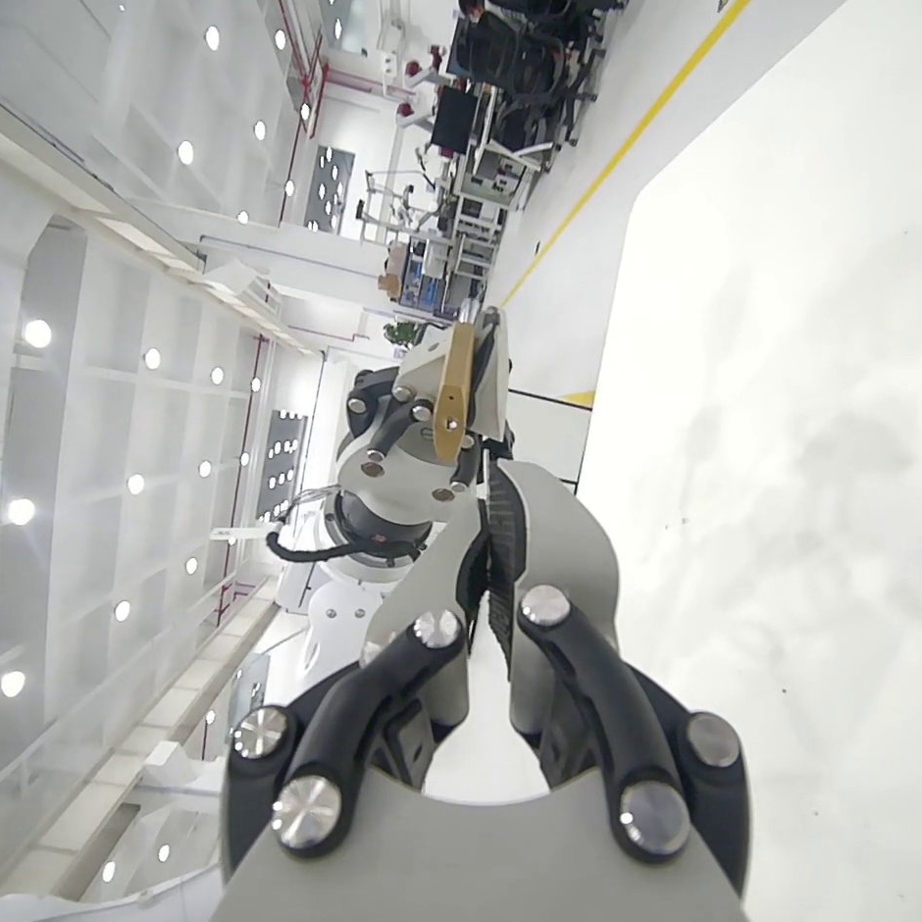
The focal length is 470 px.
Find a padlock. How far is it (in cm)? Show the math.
Position in the image: (453, 392)
Opposite edges: (444, 462), (461, 322)
Apparent size = √((461 - 444)² + (462 - 322)²) = 141 px
Physical size ≈ 5.4 cm
Depth = focal length · physical size / apparent size = 470 · 5.4 / 141 = 18.0 cm
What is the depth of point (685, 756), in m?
0.067
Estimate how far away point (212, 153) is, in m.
4.266
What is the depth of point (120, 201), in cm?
291.8
